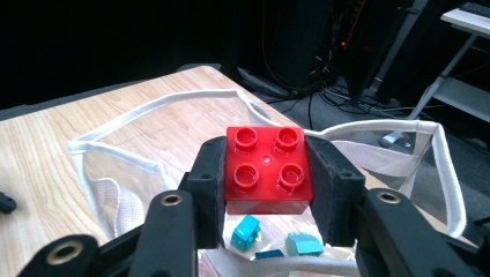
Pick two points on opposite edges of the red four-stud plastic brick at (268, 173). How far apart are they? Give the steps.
Physical size ≈ 3.8 cm
Edge pixels: (268, 127), (268, 214)
Size in the image = 214 - 127 = 87 px
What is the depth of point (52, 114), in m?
0.43
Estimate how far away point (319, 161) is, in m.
0.09
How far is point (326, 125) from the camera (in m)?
1.67
